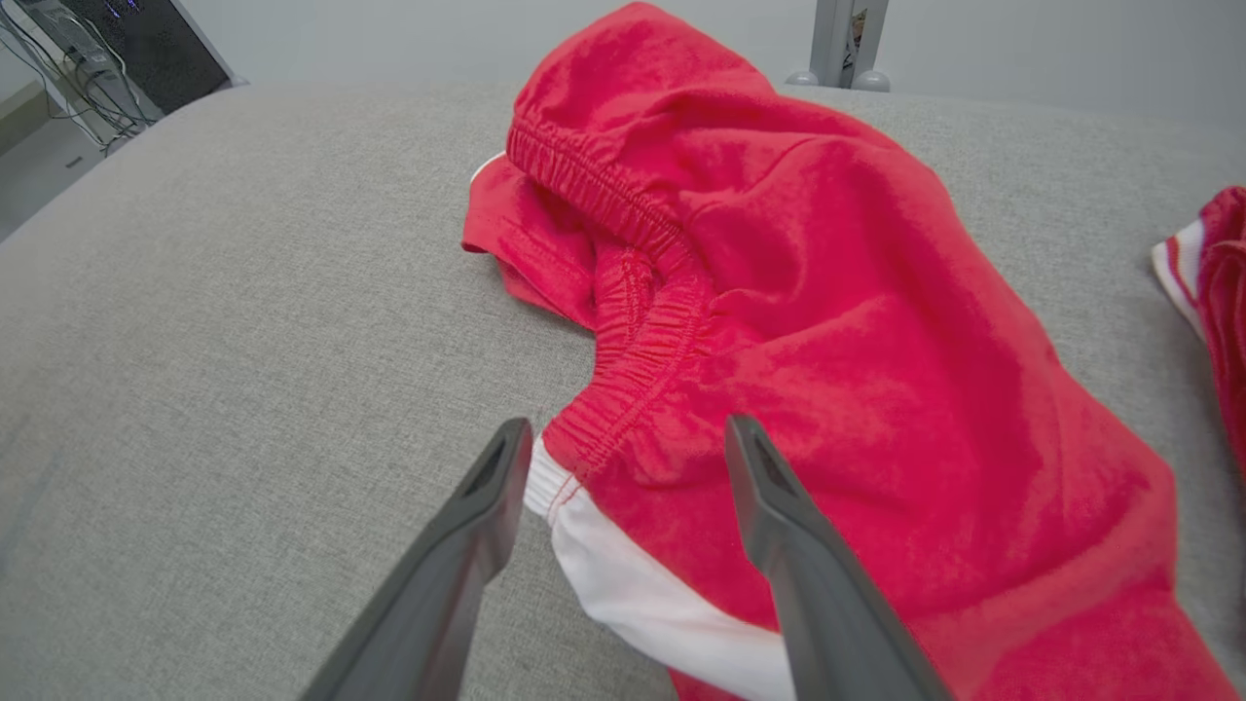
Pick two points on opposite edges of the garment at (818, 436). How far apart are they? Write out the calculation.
Physical size ≈ 13.4 cm
Endpoints: (592, 618), (1007, 286)
Size in the image = √((1007 − 592)² + (618 − 286)²) = 531 px
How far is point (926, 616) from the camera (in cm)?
11.0
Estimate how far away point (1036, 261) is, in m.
0.18
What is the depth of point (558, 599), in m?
0.14
